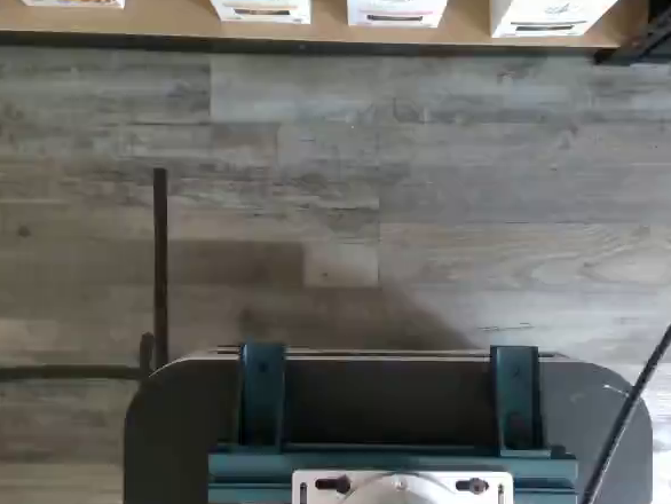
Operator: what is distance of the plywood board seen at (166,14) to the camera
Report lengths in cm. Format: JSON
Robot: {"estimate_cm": 92.9}
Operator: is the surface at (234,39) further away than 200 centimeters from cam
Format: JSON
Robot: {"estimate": false}
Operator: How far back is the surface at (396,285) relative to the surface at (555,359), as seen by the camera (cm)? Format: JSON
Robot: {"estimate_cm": 33.6}
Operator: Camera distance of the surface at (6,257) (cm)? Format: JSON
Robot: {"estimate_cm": 101.0}
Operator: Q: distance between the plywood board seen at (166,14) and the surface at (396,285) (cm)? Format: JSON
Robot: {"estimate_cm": 48.4}
